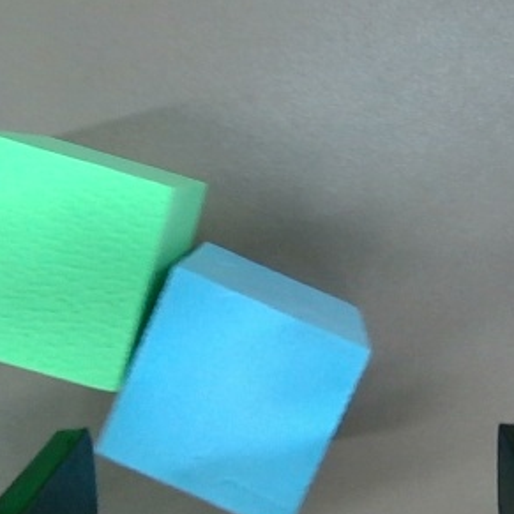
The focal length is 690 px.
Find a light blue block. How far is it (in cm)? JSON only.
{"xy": [249, 362], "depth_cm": 19.4}
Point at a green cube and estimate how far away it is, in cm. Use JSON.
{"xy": [60, 235], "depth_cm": 18.9}
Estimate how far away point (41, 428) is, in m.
0.248
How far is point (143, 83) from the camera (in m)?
0.245
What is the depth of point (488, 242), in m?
0.253
